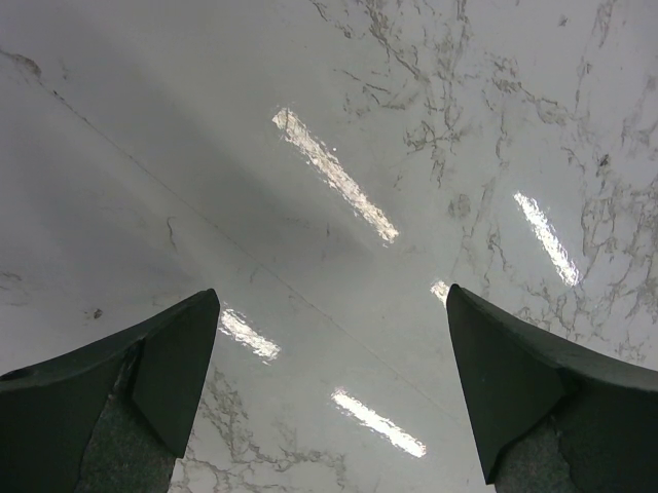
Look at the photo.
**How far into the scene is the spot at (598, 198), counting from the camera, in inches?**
about 9.0 inches

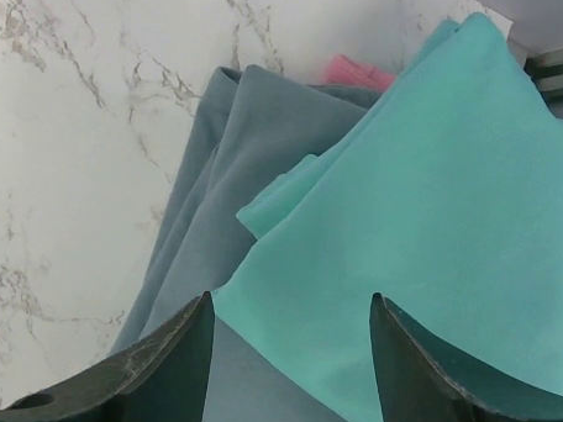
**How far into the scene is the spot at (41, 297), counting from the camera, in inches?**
about 9.0 inches

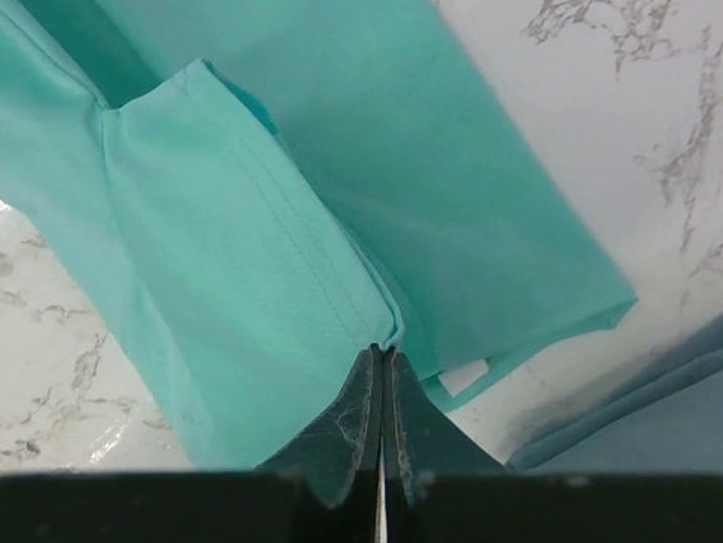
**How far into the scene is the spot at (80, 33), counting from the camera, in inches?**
about 11.4 inches

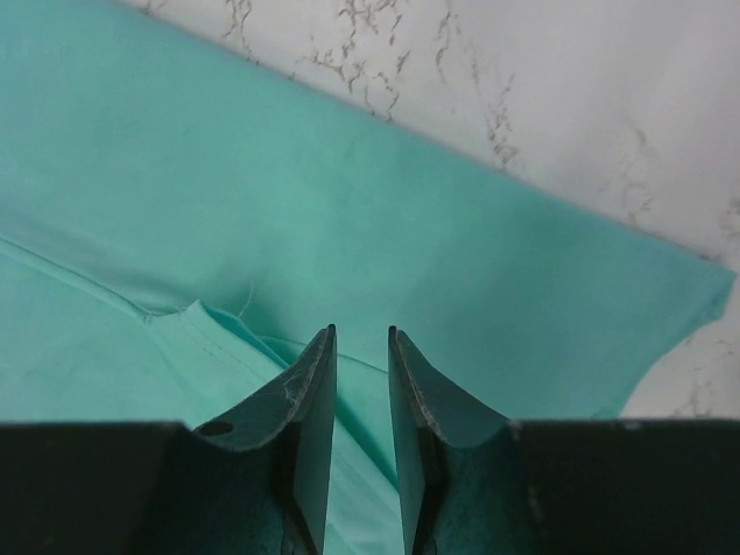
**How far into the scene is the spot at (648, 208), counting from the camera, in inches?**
about 7.5 inches

